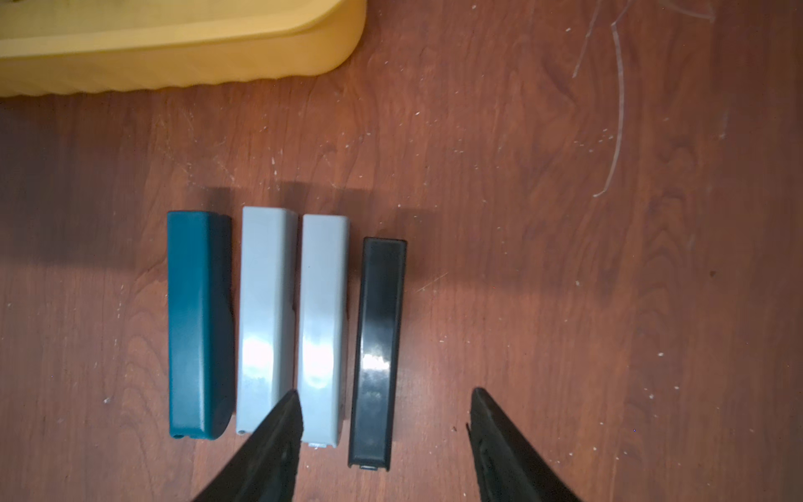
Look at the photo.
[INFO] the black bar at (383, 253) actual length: 131 mm
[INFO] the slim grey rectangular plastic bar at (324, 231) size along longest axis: 132 mm
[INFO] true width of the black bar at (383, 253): 24 mm
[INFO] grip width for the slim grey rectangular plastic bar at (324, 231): 26 mm
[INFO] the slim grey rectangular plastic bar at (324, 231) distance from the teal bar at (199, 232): 82 mm
